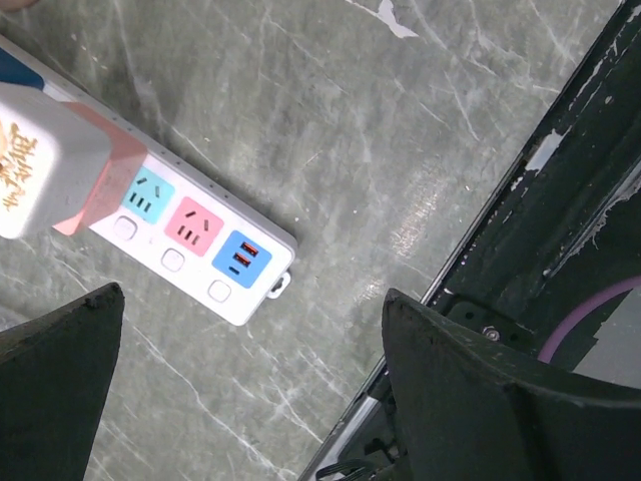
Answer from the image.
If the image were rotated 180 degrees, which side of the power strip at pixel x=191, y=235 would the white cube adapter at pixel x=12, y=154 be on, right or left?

right

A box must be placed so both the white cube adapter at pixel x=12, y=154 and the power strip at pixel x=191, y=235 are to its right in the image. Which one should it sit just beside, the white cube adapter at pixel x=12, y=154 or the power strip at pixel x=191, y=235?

the white cube adapter

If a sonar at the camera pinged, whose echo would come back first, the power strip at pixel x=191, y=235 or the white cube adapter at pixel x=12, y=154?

the white cube adapter

